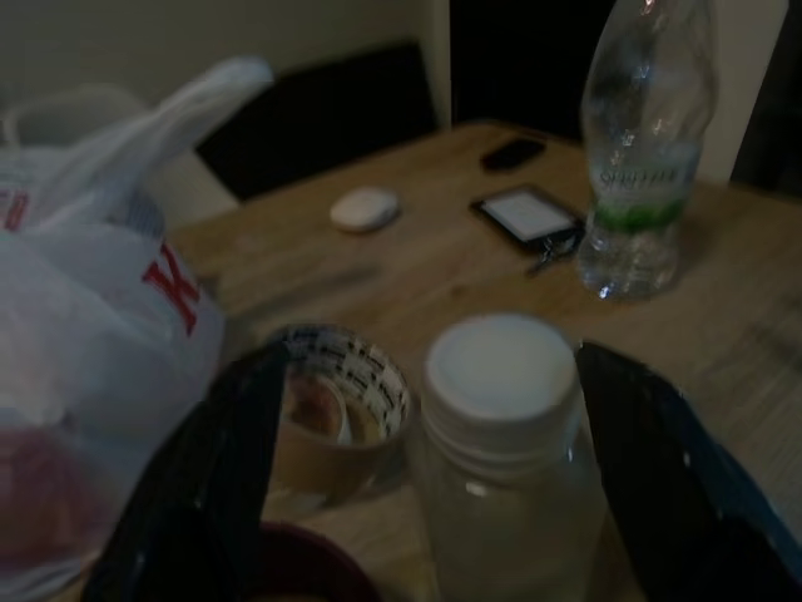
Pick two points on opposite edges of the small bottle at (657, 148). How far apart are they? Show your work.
Physical size ≈ 6.2 cm
Endpoints: (587, 147), (701, 150)
Size in pixels = √((701 − 587)² + (150 − 147)²) = 114 px
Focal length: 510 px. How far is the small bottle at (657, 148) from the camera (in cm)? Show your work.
Depth = focal length × physical size ÷ size in pixels = 510 × 6.2 ÷ 114 = 27.7 cm
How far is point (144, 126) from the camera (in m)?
0.259
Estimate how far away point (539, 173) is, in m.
0.516
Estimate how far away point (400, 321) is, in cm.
34.6
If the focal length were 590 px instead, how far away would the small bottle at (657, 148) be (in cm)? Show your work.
Depth = focal length × physical size ÷ size in pixels = 590 × 6.2 ÷ 114 = 32.1 cm
